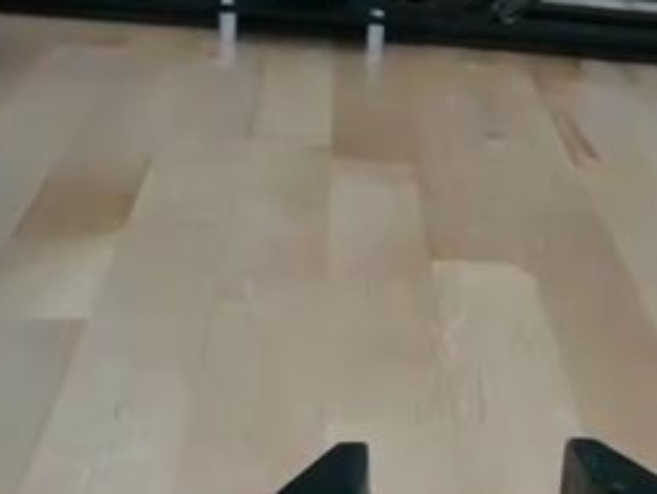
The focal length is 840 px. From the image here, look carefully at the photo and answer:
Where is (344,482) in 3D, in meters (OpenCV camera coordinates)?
(0.002, 0.026, 0.090)

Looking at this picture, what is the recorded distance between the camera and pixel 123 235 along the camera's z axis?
15.50 inches

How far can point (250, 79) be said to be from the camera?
1.871 feet

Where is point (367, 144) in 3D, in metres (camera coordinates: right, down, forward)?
(0.024, -0.058, 0.495)

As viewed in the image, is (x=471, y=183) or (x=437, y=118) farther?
(x=437, y=118)

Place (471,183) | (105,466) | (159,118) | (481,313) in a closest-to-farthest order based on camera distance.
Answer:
(105,466), (481,313), (471,183), (159,118)

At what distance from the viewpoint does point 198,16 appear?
0.65 m

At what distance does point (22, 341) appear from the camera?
0.32m

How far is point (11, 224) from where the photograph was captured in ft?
1.29

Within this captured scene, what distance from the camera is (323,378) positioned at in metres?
0.31

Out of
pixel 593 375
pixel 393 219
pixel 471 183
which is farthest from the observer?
pixel 471 183

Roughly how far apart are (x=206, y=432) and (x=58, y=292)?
0.344 feet

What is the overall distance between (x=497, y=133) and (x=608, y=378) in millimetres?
230

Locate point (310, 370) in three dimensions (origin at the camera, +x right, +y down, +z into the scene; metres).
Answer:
(-0.006, 0.047, 0.317)

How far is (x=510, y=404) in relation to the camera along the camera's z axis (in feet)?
1.00

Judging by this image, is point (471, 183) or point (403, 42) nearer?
point (471, 183)

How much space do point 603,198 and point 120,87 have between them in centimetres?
29.9

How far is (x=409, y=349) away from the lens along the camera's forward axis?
331 millimetres

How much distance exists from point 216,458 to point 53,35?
430 mm

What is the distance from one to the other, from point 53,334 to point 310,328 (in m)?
0.10

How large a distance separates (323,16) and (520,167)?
22.8 cm

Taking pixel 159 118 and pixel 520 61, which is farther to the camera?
pixel 520 61

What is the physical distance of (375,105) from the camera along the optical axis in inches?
21.50
